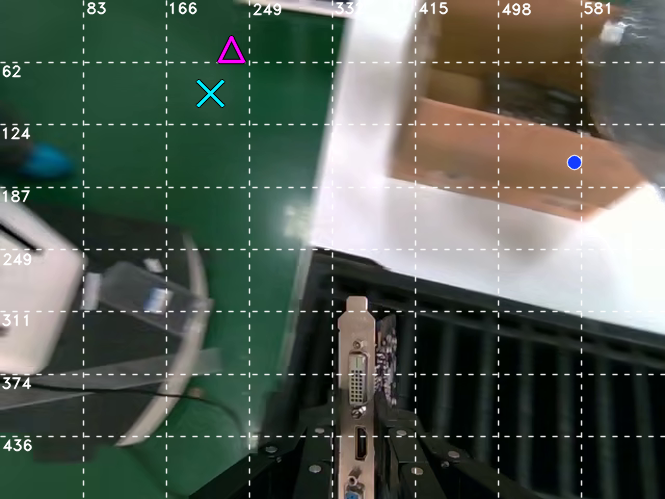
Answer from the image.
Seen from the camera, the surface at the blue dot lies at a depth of 1.6 feet.
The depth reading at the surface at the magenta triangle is 5.0 feet.
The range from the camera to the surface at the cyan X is 4.7 feet.
